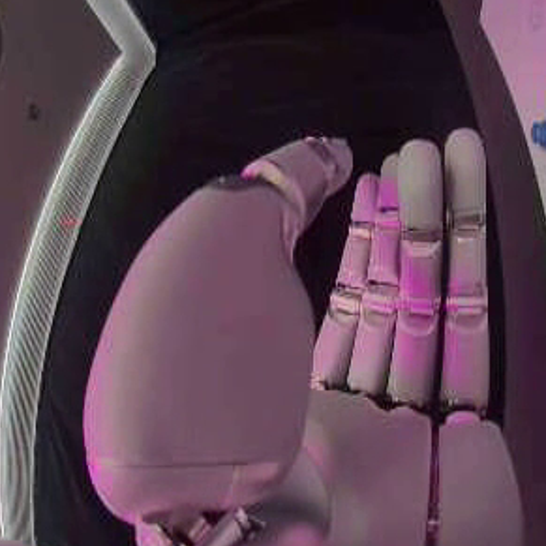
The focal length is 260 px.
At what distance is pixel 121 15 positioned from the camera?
1143mm

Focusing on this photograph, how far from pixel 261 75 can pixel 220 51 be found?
1.272ft

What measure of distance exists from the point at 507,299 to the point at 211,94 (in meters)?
1.145

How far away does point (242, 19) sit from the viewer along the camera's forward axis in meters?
1.061

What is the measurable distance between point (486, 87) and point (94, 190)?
1.598 metres

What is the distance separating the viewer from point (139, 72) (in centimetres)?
127.6

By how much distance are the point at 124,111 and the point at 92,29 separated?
1.719 feet

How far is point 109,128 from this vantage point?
1.177m

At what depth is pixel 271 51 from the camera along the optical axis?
897mm

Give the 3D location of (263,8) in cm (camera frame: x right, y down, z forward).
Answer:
(-7.2, -108.3, 101.5)

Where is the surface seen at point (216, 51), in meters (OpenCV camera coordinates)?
(-0.307, -0.892, 1.074)

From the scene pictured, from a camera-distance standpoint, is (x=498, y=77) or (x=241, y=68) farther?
(x=241, y=68)

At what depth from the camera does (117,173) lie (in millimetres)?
1121

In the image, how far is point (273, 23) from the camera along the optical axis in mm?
948

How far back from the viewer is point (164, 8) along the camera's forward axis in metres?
1.184

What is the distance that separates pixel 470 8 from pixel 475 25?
4.1 cm

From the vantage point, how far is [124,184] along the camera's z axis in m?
1.061

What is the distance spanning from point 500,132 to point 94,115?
167.5cm

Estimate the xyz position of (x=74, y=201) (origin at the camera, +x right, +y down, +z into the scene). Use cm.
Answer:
(-103.2, -26.3, 106.2)

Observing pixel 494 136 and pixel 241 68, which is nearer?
pixel 494 136

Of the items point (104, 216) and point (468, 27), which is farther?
point (104, 216)
